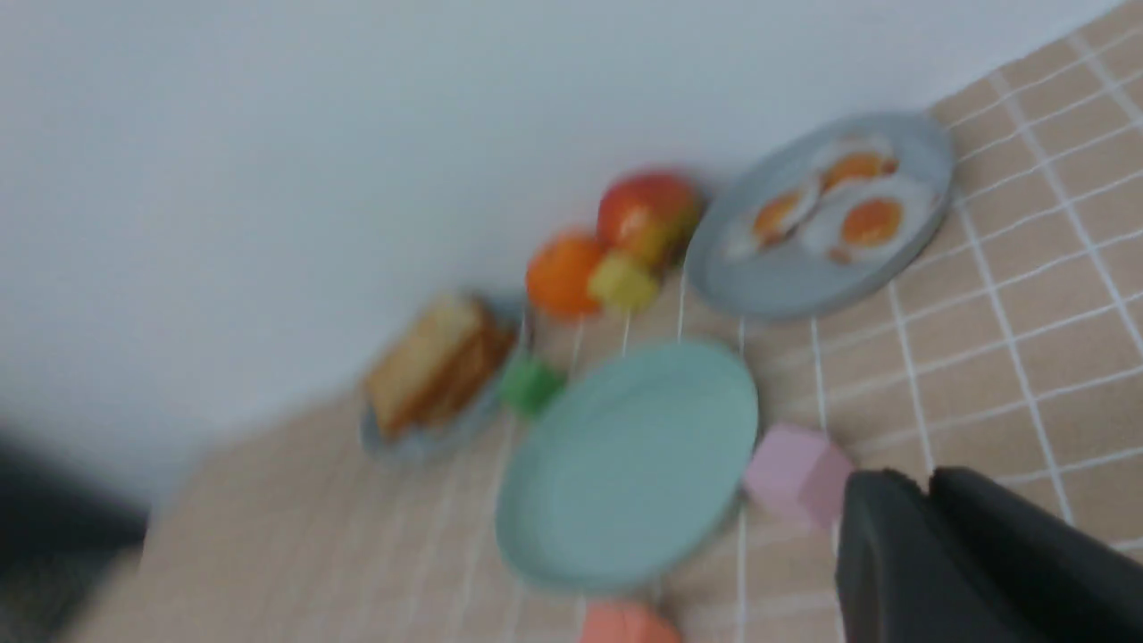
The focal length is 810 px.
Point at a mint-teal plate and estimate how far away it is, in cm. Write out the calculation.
Pixel: (632, 456)
Edges: (528, 582), (734, 354)
Apparent size = √((734 - 528)² + (582 - 354)²) = 307 px
Actual size ≈ 18.0 cm
Distance from the camera = focal length × actual size / apparent size = 810 × 18.0 / 307 = 47.5 cm
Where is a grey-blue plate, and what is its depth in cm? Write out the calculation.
Pixel: (788, 284)
Edges: (693, 286), (954, 155)
Apparent size = √((954 - 693)² + (286 - 155)²) = 292 px
Actual size ≈ 18.0 cm
Distance from the camera = focal length × actual size / apparent size = 810 × 18.0 / 292 = 49.9 cm
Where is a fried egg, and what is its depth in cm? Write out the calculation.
Pixel: (875, 212)
Edges: (836, 262), (902, 176)
Apparent size = √((902 - 836)² + (262 - 176)²) = 108 px
Actual size ≈ 6.9 cm
Distance from the camera = focal length × actual size / apparent size = 810 × 6.9 / 108 = 51.8 cm
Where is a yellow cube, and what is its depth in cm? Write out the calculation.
Pixel: (625, 287)
Edges: (597, 267), (651, 303)
Apparent size = √((651 - 597)² + (303 - 267)²) = 65 px
Actual size ≈ 4.9 cm
Distance from the camera = focal length × actual size / apparent size = 810 × 4.9 / 65 = 61.1 cm
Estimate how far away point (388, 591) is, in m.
0.565
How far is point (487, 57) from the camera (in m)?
0.585
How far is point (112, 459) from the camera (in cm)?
104.7
